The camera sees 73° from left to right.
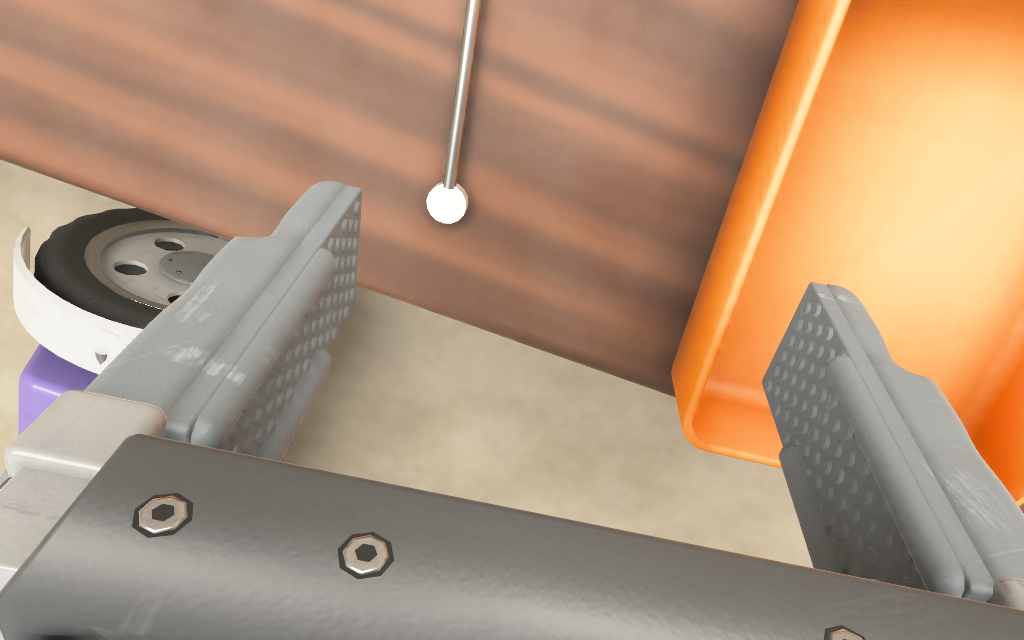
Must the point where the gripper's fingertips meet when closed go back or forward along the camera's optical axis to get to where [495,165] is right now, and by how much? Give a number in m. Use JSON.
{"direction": "forward", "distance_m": 0.052}

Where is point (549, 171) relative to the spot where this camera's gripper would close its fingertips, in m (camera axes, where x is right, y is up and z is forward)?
(-0.002, 0.037, 0.051)

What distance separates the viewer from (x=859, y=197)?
19.5 centimetres

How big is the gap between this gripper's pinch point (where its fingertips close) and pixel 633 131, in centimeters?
6.7

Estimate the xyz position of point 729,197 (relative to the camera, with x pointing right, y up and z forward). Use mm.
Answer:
(63, 36, 202)

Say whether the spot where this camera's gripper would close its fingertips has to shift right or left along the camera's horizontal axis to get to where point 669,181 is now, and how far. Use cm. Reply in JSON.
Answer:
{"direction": "right", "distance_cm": 3.2}

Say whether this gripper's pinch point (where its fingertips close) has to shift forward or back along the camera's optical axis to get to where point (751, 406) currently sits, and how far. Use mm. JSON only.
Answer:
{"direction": "forward", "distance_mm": 69}

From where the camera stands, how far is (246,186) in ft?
0.709

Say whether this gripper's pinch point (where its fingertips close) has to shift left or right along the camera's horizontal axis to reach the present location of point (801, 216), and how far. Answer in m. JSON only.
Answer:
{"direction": "right", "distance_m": 0.070}

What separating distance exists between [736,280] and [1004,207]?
0.084 m

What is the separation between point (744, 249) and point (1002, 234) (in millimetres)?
83

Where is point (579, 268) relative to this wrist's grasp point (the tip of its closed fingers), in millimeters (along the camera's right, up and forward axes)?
(8, 9, 63)

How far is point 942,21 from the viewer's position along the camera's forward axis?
0.174 m

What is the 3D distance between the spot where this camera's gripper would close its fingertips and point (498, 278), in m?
0.070

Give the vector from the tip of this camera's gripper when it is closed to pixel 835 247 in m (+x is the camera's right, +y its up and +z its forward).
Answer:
(0.081, 0.014, 0.049)

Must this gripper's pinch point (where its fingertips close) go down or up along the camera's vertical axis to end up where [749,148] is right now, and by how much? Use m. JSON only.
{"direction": "up", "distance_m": 0.040}

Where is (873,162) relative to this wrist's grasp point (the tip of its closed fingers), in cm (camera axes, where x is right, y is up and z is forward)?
(8.6, 3.7, 3.8)

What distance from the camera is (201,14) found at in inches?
7.69

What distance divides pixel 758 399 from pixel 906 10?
0.116 metres

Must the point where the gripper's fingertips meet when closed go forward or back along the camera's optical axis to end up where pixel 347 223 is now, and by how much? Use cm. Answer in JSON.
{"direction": "back", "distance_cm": 1.8}
